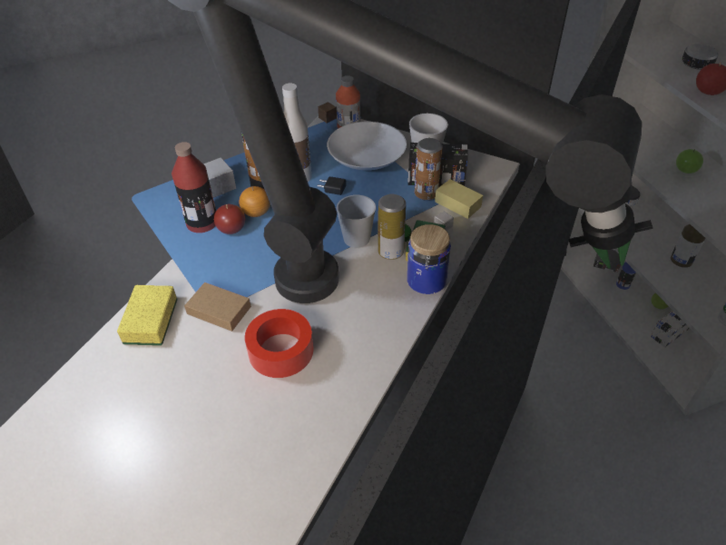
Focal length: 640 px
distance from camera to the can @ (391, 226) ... 123 cm.
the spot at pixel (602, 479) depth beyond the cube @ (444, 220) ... 52 cm.
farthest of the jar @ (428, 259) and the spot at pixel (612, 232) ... The jar @ (428, 259).
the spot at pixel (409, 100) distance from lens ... 169 cm.
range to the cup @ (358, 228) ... 128 cm.
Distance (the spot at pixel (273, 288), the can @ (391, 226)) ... 26 cm.
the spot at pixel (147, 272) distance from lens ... 246 cm.
